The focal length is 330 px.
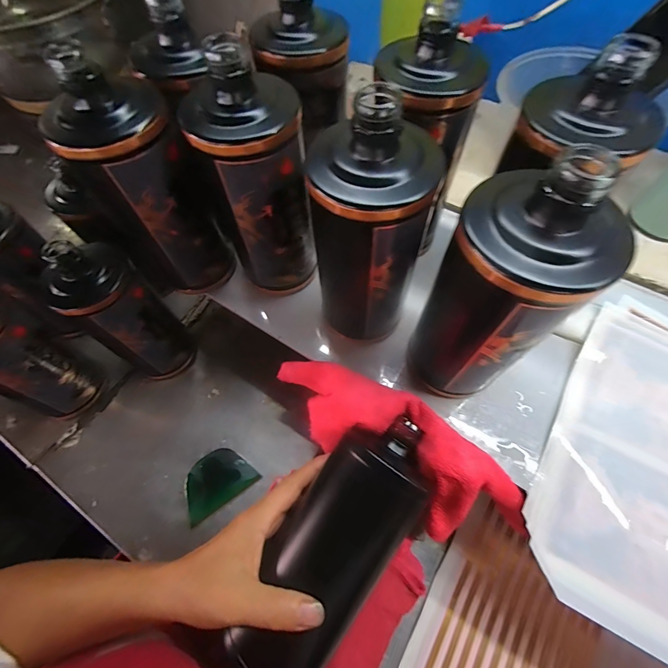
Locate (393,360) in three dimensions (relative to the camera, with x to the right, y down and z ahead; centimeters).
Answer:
(5.8, 2.6, 31.9)

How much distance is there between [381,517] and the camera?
0.772 feet

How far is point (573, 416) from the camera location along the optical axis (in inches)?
10.89

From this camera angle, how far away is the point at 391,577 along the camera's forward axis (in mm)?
290

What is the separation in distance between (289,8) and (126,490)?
480 millimetres

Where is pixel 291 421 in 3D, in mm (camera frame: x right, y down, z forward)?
(-52, 107, 402)

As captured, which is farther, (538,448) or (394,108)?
(538,448)

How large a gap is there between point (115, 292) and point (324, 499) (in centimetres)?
26.0

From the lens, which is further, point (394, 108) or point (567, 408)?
point (567, 408)

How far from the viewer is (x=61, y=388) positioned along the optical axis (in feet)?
1.200

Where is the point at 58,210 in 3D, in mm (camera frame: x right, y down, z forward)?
(-301, -135, 358)

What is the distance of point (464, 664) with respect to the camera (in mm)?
300

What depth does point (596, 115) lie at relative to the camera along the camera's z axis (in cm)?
19.6

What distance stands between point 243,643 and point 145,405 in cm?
28.1

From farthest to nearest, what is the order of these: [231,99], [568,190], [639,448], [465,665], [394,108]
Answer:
[465,665] > [639,448] > [231,99] > [394,108] > [568,190]

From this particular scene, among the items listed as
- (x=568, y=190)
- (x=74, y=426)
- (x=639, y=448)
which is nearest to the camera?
(x=568, y=190)

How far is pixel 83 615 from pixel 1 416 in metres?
0.314

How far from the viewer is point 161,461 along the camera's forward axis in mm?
379

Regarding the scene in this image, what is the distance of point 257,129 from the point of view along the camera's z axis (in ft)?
0.694

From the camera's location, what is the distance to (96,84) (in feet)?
0.669

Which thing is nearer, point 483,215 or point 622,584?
point 483,215

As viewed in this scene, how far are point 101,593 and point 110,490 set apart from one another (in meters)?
0.153

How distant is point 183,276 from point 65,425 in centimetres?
26.0
